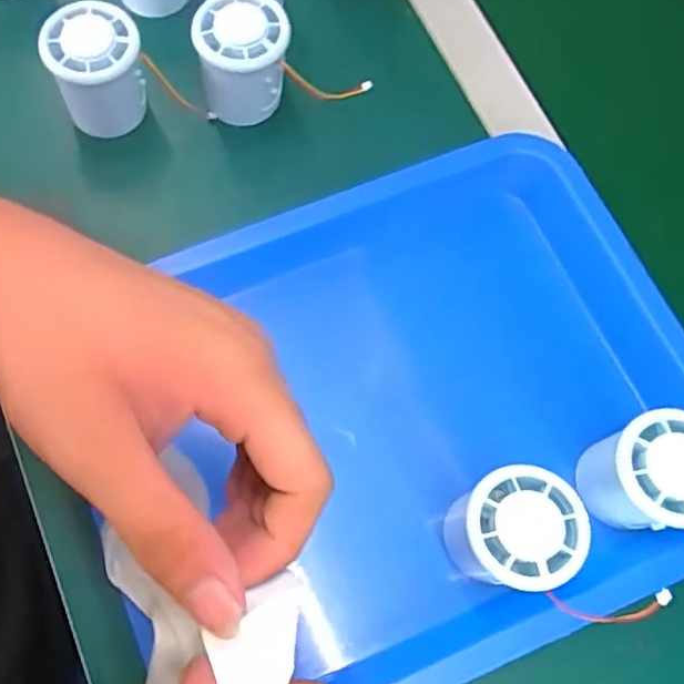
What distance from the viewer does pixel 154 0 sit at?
17.99 inches

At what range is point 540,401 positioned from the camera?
0.44 m

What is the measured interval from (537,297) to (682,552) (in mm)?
171

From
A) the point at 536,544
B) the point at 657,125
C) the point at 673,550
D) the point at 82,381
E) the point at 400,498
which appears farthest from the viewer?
the point at 657,125

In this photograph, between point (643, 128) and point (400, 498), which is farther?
point (643, 128)

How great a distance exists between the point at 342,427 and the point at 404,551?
8.2 cm

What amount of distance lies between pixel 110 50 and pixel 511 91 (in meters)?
0.29

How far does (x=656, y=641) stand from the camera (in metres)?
0.35

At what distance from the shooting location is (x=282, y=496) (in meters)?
0.20

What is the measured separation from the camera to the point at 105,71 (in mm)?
379

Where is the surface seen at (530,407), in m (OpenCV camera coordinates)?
(0.120, 0.045, 0.439)

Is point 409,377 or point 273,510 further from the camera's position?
point 409,377

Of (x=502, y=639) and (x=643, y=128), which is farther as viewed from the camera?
(x=643, y=128)

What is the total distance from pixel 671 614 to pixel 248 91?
381 millimetres

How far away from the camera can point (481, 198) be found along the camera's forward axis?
0.42m

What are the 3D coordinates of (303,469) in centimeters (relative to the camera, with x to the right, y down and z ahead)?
(-1.3, 4.1, 20.2)

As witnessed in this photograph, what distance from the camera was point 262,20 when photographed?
406 mm

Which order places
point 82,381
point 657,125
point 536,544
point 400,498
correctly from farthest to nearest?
point 657,125
point 400,498
point 536,544
point 82,381

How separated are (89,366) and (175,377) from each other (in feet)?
0.09

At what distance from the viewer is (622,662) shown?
1.122ft

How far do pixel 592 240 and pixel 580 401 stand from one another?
101 millimetres

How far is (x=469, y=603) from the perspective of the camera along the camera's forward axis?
0.35m

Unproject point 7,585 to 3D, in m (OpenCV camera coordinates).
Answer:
(-0.187, 0.137, 0.335)
